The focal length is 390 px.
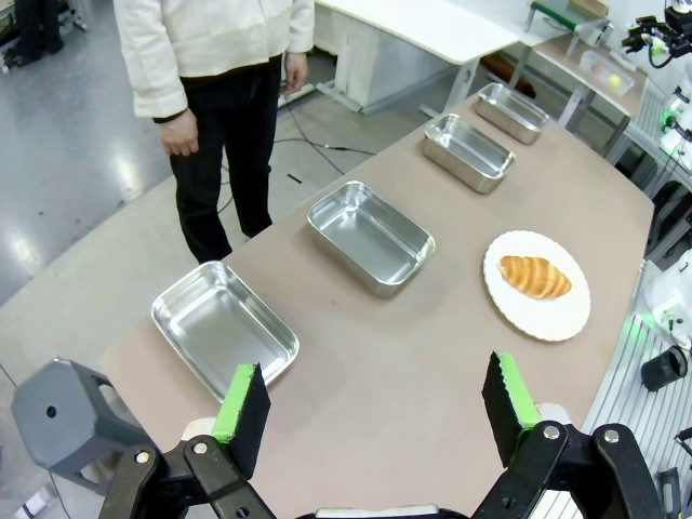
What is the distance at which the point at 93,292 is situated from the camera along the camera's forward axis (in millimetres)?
1445

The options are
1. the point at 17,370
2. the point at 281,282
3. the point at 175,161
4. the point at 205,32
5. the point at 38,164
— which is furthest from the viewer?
the point at 38,164

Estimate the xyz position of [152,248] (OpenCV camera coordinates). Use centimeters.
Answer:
(-85.7, -7.6, 160.1)

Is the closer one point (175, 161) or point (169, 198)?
point (175, 161)

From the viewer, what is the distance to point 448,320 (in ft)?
1.919

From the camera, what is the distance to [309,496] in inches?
16.66

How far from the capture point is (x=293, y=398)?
1.609 ft

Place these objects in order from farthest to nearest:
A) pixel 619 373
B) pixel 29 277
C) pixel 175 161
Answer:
pixel 29 277, pixel 175 161, pixel 619 373

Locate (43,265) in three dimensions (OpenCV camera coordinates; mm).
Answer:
(-1423, 1, 1463)

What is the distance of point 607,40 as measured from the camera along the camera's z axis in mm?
1676

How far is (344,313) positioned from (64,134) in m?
2.388

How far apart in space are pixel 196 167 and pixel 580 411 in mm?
1064

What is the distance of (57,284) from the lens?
143.1 cm

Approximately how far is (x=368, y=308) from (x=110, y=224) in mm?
1583

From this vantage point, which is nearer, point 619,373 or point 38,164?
point 619,373

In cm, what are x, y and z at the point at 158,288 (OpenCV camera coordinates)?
(-78.1, 9.5, 150.8)

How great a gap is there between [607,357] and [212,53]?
0.983 m

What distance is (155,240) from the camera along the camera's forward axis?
5.324ft

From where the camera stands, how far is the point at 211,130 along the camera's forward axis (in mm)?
924

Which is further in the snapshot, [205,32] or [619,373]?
[619,373]

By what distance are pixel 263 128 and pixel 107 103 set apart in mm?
1780

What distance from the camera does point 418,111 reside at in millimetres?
2379

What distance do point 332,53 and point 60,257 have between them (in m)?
2.123
